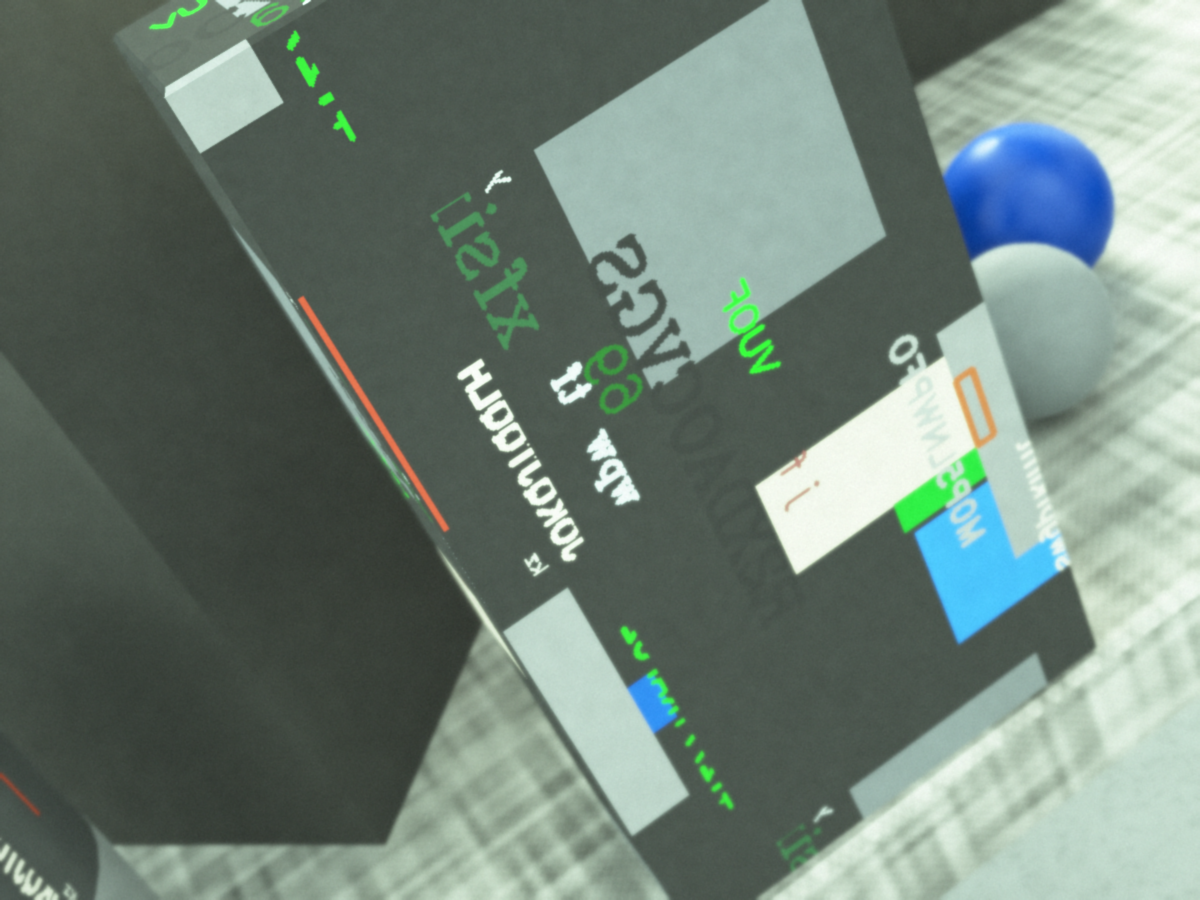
Q: Tell me the distance from the camera to the ball at pixel x=1032, y=192. Answer in a sentence.
A: The depth of the ball at pixel x=1032, y=192 is 14.7 inches.
Q: nearer the camera? pixel x=297, y=370 or pixel x=359, y=59
Answer in a sentence.
A: Of pixel x=297, y=370 and pixel x=359, y=59, the camera is closer to pixel x=359, y=59.
Q: I'm wondering how far pixel x=297, y=370 is from the ball at pixel x=1032, y=192. Answer in a sentence.
A: A string stretched from the ball at pixel x=1032, y=192 to pixel x=297, y=370 would measure 6.9 inches.
Q: What's the range from the camera to pixel x=1167, y=779? Answer in a sentence.
A: From the lens, pixel x=1167, y=779 is about 48.1 inches away.
Q: Depth to pixel x=50, y=862, please. Answer in a sentence.
A: Pixel x=50, y=862 lies at roughly 11.0 inches from the camera.
